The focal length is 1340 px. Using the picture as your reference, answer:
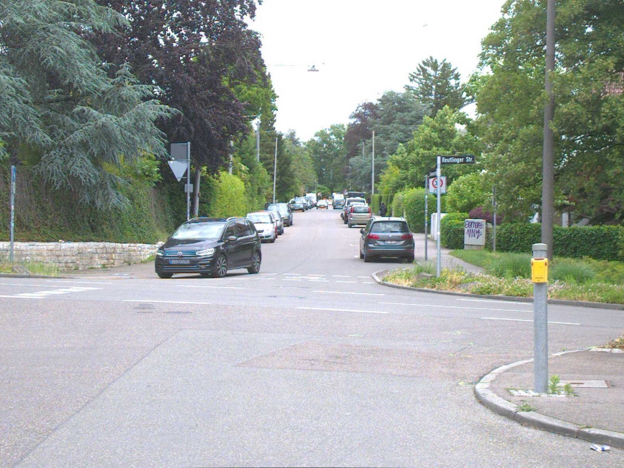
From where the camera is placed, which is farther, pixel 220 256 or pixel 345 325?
pixel 220 256

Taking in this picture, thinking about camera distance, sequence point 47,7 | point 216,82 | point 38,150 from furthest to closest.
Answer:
point 216,82, point 38,150, point 47,7

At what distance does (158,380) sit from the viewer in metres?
11.7

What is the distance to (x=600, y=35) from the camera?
1582 inches

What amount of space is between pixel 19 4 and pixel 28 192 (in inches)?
228

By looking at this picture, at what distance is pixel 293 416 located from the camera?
32.4 ft

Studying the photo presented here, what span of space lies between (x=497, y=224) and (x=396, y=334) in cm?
3576

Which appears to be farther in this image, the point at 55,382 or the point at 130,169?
the point at 130,169

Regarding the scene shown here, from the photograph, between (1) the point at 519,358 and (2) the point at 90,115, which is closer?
(1) the point at 519,358

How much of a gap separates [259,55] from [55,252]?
21243 mm

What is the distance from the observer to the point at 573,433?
9.13m

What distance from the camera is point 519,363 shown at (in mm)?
14190

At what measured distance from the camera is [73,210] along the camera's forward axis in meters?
41.7

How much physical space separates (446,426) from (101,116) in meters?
34.6

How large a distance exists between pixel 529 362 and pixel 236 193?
2088 inches

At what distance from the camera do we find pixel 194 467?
7911mm

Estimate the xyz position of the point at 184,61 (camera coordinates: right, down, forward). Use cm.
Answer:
(-528, -711, 5529)

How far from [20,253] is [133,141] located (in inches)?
202

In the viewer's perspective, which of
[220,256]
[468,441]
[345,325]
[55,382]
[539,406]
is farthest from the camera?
[220,256]

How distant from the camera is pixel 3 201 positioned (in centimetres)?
3970

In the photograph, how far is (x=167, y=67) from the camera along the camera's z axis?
183 feet

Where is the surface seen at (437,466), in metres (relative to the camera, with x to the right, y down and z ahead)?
(0.75, 1.38, 7.99)

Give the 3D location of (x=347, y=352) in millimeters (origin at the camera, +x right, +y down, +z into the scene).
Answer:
(385, 1270, 14468)
